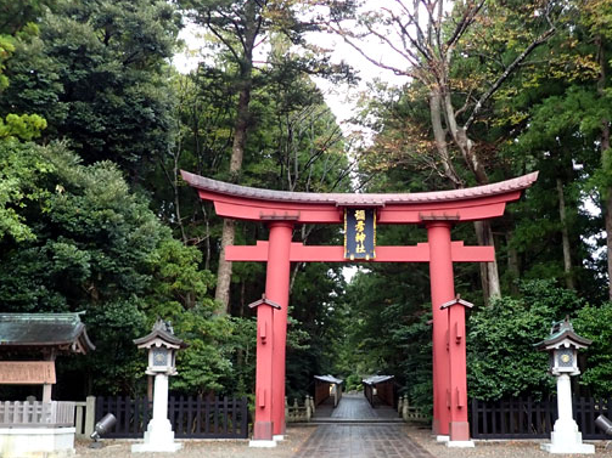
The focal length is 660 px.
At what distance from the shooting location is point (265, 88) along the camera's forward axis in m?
23.8

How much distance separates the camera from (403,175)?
24.3 metres

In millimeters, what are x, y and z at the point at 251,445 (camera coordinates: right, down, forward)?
(-1138, 4561, 13904)

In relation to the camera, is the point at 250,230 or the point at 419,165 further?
the point at 250,230

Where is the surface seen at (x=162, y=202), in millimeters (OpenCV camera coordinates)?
(-5294, -989, 25024)

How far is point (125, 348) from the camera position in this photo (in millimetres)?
17020

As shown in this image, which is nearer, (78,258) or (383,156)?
(78,258)

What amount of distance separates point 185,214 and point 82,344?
11253 mm

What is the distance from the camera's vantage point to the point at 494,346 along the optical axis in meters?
15.7

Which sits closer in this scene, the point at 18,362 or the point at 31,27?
the point at 18,362

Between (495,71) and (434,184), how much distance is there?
169 inches

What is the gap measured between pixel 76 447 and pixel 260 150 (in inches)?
586

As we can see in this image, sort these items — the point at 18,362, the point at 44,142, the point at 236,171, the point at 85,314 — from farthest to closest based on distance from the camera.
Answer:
the point at 236,171
the point at 44,142
the point at 85,314
the point at 18,362

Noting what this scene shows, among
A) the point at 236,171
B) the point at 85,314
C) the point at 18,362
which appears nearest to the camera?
the point at 18,362

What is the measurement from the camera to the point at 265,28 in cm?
2333

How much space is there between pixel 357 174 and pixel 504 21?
10.3 metres

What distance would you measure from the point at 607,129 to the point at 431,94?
521 cm

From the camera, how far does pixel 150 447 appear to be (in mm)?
13266

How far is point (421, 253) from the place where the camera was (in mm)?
15953

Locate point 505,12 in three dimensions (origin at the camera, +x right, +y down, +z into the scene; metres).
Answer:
(5.67, -6.15, 18.42)

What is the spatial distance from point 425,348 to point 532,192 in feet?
19.8

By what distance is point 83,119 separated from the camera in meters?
19.1

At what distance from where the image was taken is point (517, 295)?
768 inches
